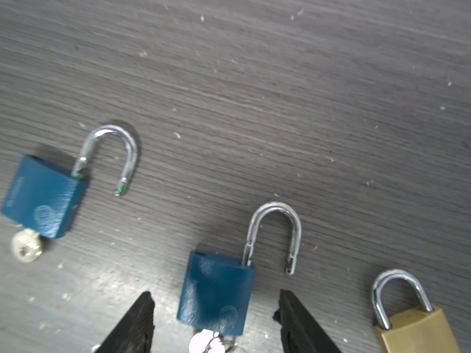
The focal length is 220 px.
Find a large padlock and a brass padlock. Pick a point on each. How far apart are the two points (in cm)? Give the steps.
Large padlock: at (44, 195), depth ≈ 12.5 cm
Brass padlock: at (416, 334), depth ≈ 11.6 cm
Gap across the image ≈ 21.4 cm
Depth gap = 12.5 - 11.6 = 0.9 cm
Total distance = √(gap across the image² + depth gap²) = √(21.4² + 0.9²) = 21.4 cm
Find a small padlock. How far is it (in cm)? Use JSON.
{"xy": [219, 276], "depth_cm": 11.8}
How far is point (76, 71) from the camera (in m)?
0.141
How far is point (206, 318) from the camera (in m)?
0.117
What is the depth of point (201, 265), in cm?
11.9
